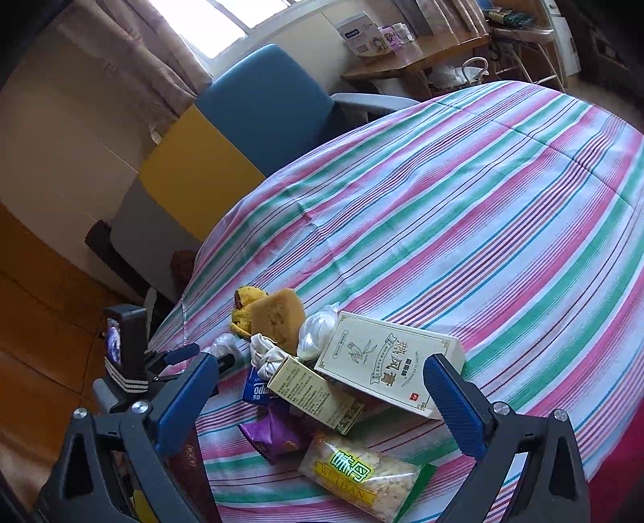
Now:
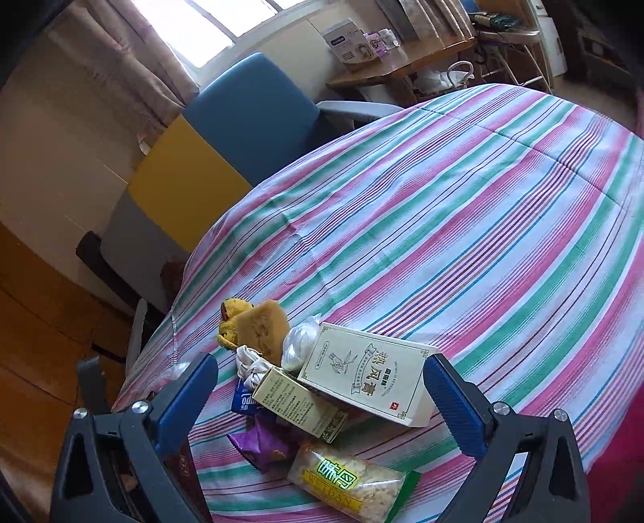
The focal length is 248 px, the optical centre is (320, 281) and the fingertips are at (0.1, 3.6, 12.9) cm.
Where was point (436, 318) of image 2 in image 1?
[454, 310]
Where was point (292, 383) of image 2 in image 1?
[309, 372]
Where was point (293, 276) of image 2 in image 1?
[309, 265]
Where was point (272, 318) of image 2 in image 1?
[288, 307]
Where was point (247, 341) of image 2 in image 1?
[261, 330]
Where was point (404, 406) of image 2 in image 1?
[424, 398]
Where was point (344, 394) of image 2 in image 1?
[363, 384]
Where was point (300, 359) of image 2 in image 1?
[318, 347]
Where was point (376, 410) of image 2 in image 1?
[396, 401]
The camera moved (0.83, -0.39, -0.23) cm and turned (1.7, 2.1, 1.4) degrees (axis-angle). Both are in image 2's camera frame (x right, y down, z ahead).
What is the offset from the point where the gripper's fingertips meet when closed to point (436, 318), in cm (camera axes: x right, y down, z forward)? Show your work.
Match in image 1: (454, 310)
Lens distortion: too large to triangulate
Depth ≈ 19.0 cm
Right of the camera ≈ 9.8 cm
Down from the camera ≈ 3.1 cm
From the fingertips = (right, down, depth) - fingertips = (9.8, 3.1, 19.0) - (0.1, 3.6, 12.9) = (9.7, -0.5, 6.1) cm
Is that point where the fingertips would close? no
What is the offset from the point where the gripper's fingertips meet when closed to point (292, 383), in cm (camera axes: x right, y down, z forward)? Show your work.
Match in image 1: (309, 372)
Lens distortion: too large to triangulate
Depth ≈ 17.4 cm
Right of the camera ≈ -2.1 cm
Down from the camera ≈ 7.6 cm
From the fingertips = (right, down, depth) - fingertips = (-2.1, 7.6, 17.4) - (0.1, 3.6, 12.9) = (-2.2, 4.0, 4.5) cm
Is that point where the fingertips would close? no
